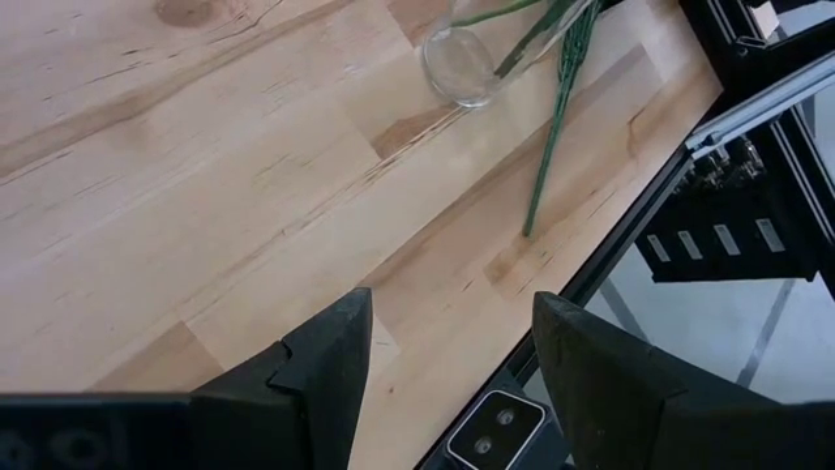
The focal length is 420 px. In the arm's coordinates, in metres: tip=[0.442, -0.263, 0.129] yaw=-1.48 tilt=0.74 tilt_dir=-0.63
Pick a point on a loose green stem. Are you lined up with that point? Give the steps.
Loose green stem: pixel (548, 144)
Where the gripper would land if lowered vertically: (319, 314)
Offset right in the image ≈ 0.155 m
Offset up in the image ≈ 0.117 m
Image right, in the arm's axes = (cos(yaw), sin(yaw)) = (cos(-1.48), sin(-1.48)) = (0.091, -0.996)
Image up, in the arm's axes = (-sin(yaw), cos(yaw)) = (0.996, 0.091)
Move = offset right × image right + offset up × image up = 0.155 × (0.091, -0.996) + 0.117 × (0.996, 0.091) = (0.131, -0.144) m
Goal = tip + move = (0.442, -0.263) + (0.131, -0.144) = (0.573, -0.407) m
Length of the move = √(0.131² + (-0.144)²) = 0.195 m
Lined up (within 0.02 m)? 0.195 ≥ 0.02, so no
